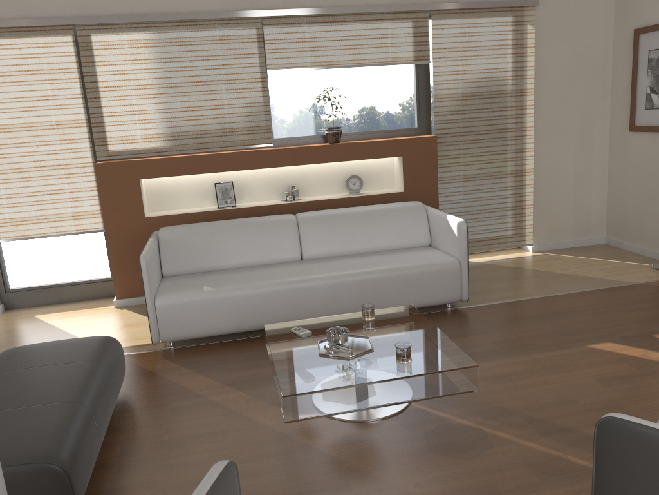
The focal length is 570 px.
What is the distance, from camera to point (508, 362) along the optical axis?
3.26 m

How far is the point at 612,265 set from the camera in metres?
4.96

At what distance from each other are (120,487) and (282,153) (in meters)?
3.08

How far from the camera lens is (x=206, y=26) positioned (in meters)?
4.59

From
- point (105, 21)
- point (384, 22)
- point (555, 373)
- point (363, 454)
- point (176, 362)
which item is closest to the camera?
point (363, 454)

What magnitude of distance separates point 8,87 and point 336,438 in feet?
12.2

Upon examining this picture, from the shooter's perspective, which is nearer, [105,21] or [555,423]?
[555,423]

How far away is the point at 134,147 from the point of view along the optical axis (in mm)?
4669

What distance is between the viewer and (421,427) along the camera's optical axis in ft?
8.75

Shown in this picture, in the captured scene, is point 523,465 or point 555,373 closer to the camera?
point 523,465

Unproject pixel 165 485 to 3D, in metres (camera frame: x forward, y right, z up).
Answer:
(2.37, -0.68, -0.99)

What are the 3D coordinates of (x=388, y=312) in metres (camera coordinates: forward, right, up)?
(3.34, 0.35, -0.38)

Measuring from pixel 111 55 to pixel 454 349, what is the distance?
139 inches

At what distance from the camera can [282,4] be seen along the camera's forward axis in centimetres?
468

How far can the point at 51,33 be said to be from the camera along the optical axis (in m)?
4.38

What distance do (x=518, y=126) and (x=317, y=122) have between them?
1.86 m

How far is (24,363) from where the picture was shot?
2.85 metres

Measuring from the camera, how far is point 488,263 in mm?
5323

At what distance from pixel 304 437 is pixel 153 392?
1.04 metres

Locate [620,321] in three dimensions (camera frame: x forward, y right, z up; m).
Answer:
(3.73, 1.90, -0.49)

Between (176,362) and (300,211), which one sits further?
(300,211)

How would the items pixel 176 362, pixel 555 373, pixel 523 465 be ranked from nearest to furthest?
pixel 523 465 → pixel 555 373 → pixel 176 362

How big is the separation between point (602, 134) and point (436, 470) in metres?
4.34
